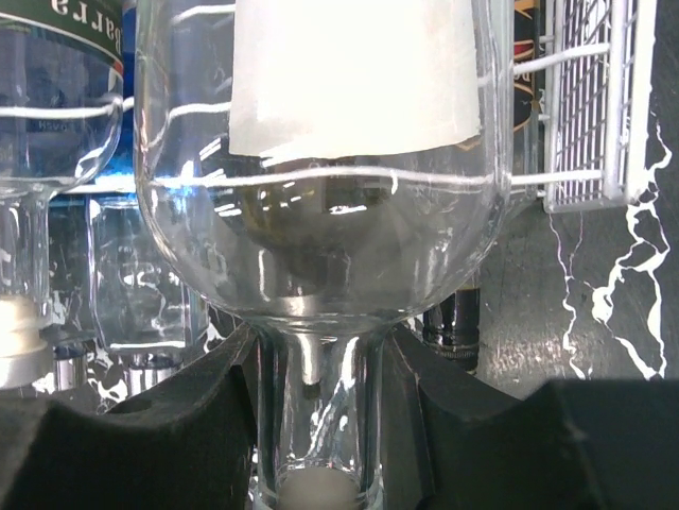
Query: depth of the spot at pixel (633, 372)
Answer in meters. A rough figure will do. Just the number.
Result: 0.27
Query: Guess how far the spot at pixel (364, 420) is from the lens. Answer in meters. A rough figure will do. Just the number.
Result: 0.12
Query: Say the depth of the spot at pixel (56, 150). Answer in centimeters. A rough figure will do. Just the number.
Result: 18
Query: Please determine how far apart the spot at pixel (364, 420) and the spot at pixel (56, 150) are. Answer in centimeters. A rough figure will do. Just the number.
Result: 16
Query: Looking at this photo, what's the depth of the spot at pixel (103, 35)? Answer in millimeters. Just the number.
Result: 180
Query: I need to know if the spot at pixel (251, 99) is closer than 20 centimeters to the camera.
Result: yes
